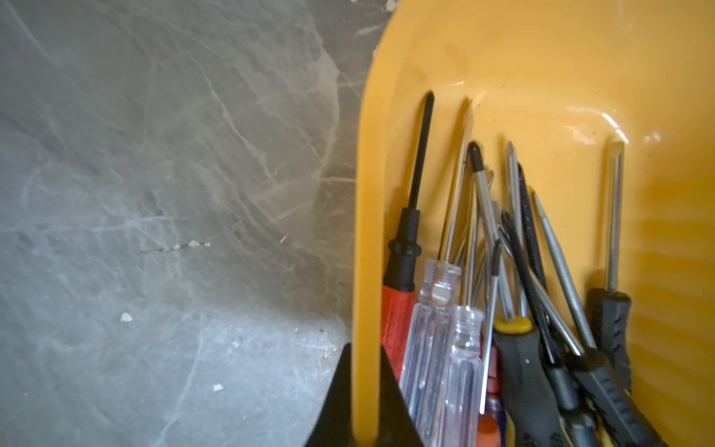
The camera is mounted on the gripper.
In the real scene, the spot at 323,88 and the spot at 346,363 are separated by 9.8 cm, point to point.
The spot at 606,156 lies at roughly 12.4 cm from the camera.
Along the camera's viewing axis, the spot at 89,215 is 9.9 cm out.
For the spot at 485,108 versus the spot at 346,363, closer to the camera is the spot at 346,363.
